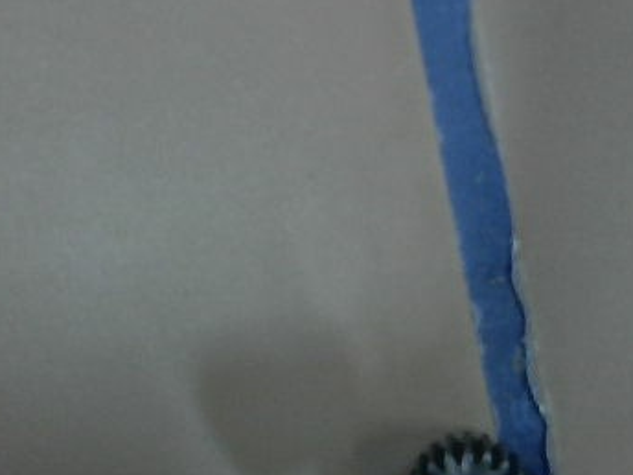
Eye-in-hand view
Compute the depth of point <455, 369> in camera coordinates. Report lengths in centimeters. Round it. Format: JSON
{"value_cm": 15}

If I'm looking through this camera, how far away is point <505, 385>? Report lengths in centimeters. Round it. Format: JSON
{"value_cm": 15}

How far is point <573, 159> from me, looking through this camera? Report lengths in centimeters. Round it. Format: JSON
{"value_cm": 14}

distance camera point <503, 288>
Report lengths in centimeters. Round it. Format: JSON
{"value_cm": 15}

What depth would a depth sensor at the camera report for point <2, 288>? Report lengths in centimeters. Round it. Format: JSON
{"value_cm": 15}

